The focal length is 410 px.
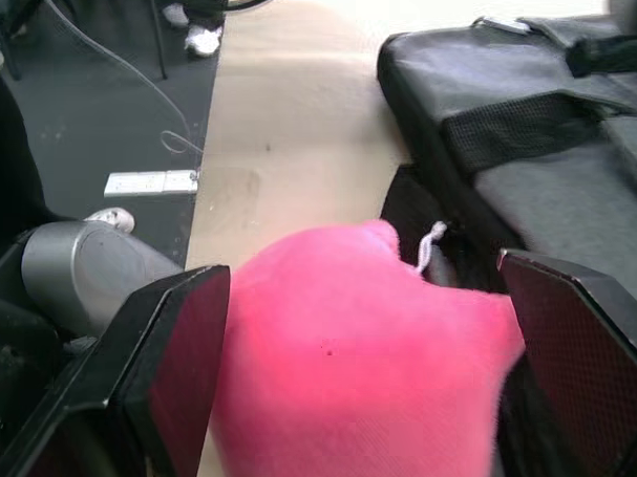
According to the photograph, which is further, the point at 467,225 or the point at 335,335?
the point at 467,225

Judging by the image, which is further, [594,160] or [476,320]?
[594,160]

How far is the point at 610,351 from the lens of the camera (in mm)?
62

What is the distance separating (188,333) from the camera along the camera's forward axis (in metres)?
0.072

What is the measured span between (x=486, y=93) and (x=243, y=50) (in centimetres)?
18.2

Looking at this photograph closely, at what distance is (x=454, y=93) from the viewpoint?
0.201 metres

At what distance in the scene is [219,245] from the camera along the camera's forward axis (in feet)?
0.650

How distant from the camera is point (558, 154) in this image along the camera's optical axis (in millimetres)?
163

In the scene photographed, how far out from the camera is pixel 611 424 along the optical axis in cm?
6.1

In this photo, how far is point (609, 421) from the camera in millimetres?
61

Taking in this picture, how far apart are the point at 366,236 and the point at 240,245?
8.1cm

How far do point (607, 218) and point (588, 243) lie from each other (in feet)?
0.049

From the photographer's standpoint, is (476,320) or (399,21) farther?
(399,21)

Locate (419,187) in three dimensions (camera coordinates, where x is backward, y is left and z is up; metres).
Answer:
(-0.189, -0.046, 0.024)

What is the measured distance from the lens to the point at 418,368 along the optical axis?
89 mm

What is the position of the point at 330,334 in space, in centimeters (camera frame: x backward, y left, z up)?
(-9.5, -0.3, -2.2)

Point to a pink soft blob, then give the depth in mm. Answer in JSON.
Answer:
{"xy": [354, 385], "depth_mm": 85}

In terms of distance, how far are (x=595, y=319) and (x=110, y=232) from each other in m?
0.391
